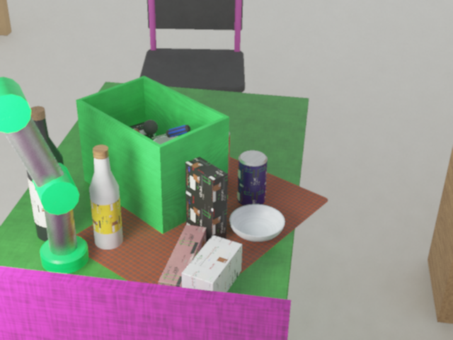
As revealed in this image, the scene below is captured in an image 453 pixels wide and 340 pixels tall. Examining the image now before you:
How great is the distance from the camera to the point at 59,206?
129.9cm

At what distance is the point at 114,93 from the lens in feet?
5.337

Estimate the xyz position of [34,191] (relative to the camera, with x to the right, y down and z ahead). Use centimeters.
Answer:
(-39.8, 4.5, 140.6)

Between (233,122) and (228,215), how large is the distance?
0.461m

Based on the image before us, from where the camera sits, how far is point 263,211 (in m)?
1.542

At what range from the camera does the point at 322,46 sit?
14.415 ft

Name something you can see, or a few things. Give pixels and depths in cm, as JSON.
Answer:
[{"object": "ball", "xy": [150, 127], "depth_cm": 159.1}, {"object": "bowl", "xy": [257, 222], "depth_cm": 153.5}]

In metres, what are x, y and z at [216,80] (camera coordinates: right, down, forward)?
(-0.039, -0.370, 2.807)

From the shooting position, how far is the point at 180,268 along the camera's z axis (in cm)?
133.8

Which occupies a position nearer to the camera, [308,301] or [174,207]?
[174,207]

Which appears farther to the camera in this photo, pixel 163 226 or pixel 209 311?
pixel 163 226

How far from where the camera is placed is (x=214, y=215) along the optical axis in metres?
1.424

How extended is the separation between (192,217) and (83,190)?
0.318 metres

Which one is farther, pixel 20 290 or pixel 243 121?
pixel 243 121

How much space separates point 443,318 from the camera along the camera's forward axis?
7.436 ft

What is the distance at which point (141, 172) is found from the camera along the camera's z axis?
57.83 inches

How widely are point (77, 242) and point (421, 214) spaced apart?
5.876 feet

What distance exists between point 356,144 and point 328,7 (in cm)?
206.6
